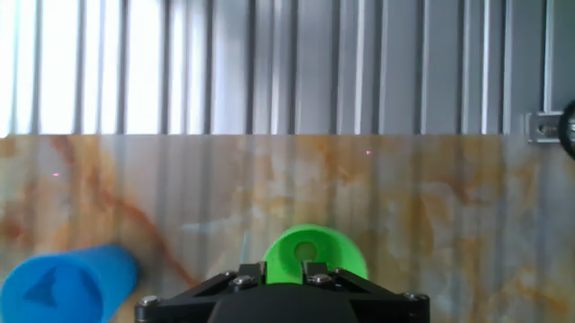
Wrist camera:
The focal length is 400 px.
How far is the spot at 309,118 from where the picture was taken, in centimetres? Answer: 38.3 cm from the camera.
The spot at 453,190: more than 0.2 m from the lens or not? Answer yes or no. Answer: Yes.
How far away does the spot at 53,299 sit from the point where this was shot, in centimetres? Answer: 33.5 cm, roughly.
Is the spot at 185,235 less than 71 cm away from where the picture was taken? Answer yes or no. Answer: Yes.
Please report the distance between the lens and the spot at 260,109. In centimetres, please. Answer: 38.2 cm, roughly.
